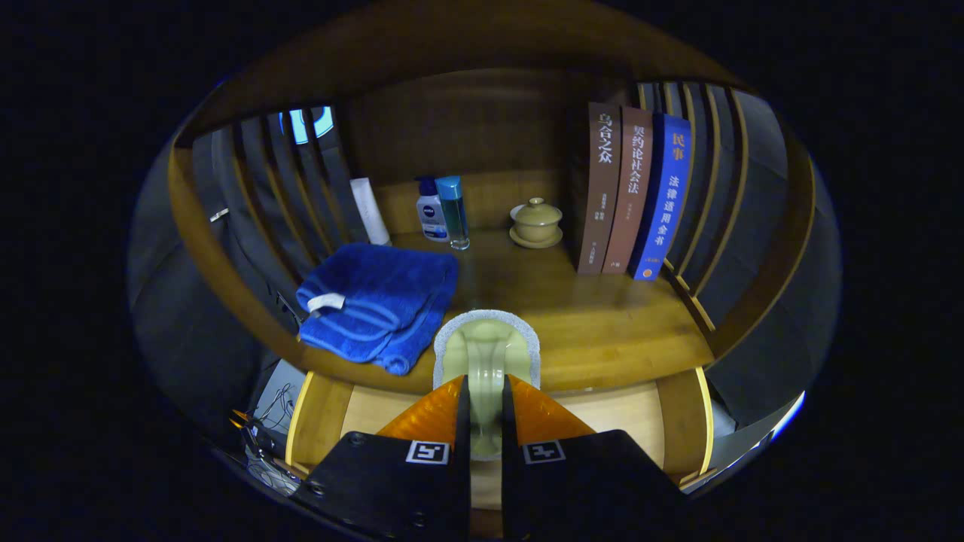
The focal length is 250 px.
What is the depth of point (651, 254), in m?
0.279
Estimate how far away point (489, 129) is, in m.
0.329
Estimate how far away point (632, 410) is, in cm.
25.7
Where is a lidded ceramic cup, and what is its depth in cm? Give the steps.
Location: (537, 223)
Opposite edges: (514, 223), (558, 223)
Size in pixels = 558 - 514 = 44 px
Real size: about 6.7 cm
Depth = focal length * real size / size in pixels = 250 * 6.7 / 44 = 38.1 cm
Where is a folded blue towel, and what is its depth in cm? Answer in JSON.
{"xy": [380, 297], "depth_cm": 24.2}
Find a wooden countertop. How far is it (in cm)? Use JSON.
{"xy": [602, 331], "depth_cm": 25.3}
